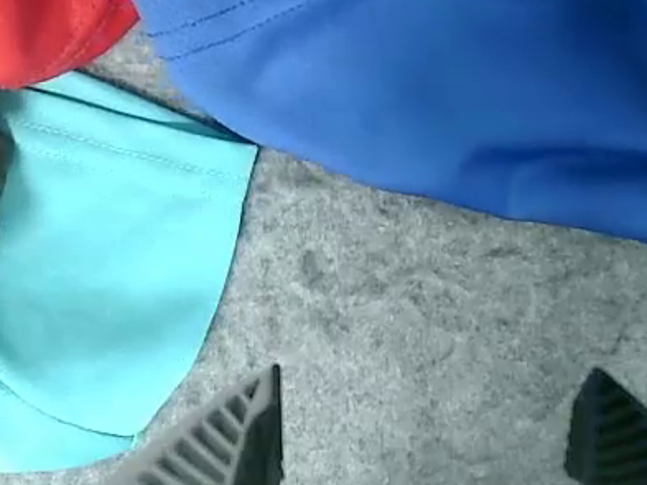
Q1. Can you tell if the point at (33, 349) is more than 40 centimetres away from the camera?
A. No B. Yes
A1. A.

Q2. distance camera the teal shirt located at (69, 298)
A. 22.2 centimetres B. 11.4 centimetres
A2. A.

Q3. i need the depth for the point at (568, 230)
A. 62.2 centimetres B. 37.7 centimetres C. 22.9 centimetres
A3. C.

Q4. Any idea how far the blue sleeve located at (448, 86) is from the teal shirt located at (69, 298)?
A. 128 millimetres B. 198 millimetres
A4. A.

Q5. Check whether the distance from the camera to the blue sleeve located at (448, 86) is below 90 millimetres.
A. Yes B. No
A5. B.

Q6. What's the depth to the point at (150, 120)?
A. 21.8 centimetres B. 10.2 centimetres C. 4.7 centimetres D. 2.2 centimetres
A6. A.

